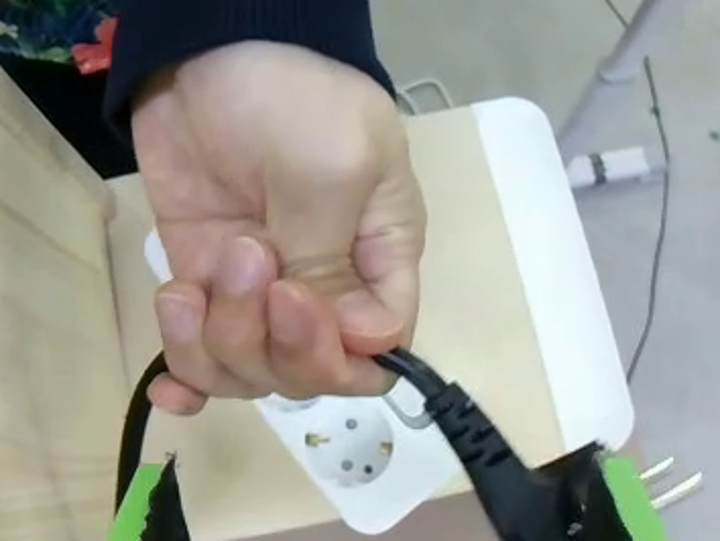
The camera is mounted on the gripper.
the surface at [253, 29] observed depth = 0.184 m.
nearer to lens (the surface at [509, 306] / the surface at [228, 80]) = The surface at [228, 80].
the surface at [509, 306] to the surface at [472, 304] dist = 0.019 m.
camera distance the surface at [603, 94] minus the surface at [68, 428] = 0.727 m.
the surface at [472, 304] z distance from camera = 0.366 m.
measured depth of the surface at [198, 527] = 0.341 m.
